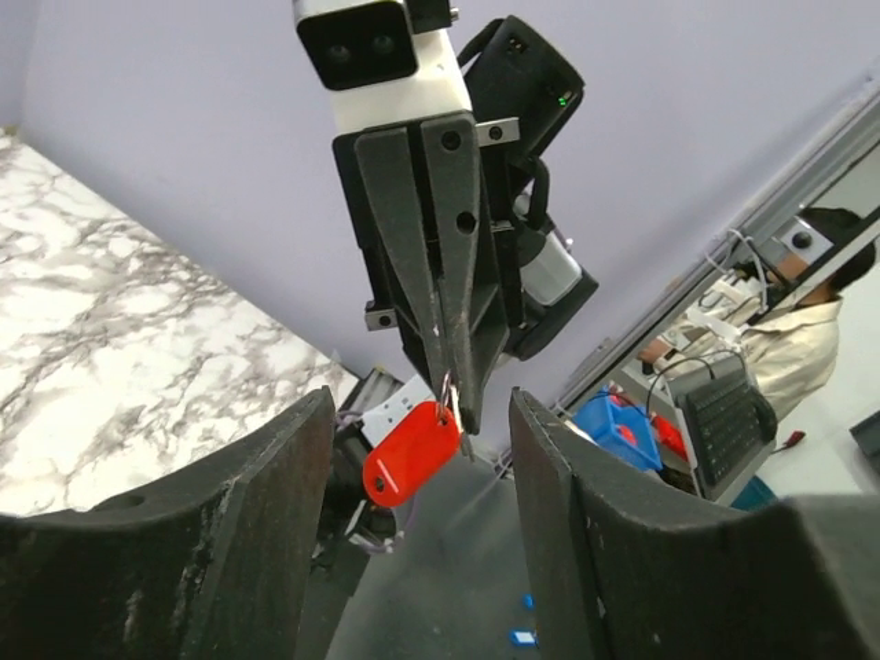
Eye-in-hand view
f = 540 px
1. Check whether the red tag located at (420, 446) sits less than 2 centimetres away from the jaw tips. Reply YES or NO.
NO
